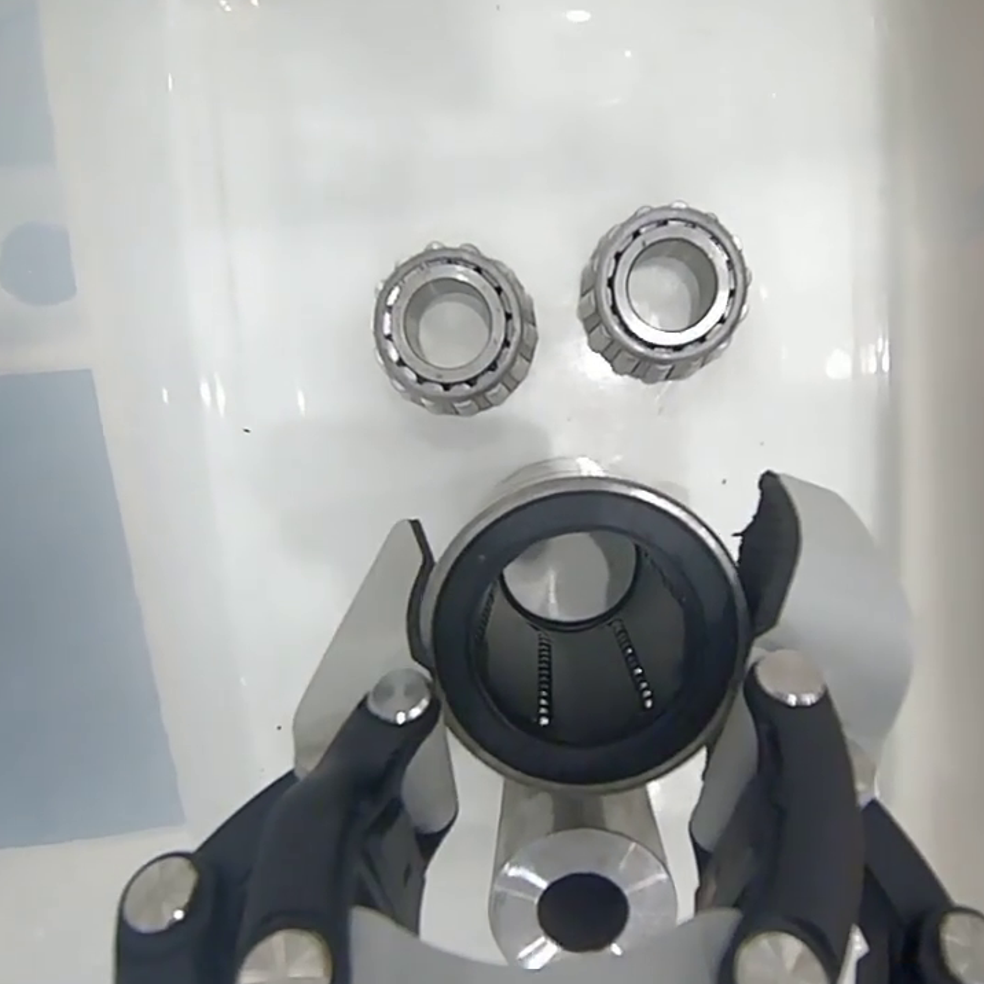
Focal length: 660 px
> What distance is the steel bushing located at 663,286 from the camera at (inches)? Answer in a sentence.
Looking through the camera, the steel bushing located at 663,286 is about 6.0 in away.
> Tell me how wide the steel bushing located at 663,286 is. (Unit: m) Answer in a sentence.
The real-world width of the steel bushing located at 663,286 is close to 0.039 m.
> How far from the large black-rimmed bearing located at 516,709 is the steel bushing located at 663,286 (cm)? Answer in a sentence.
distance from the steel bushing located at 663,286 to the large black-rimmed bearing located at 516,709 is roughly 10.2 cm
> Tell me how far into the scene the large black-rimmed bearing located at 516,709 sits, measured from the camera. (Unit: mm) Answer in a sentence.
The estimated depth of the large black-rimmed bearing located at 516,709 from the camera is 108 mm.
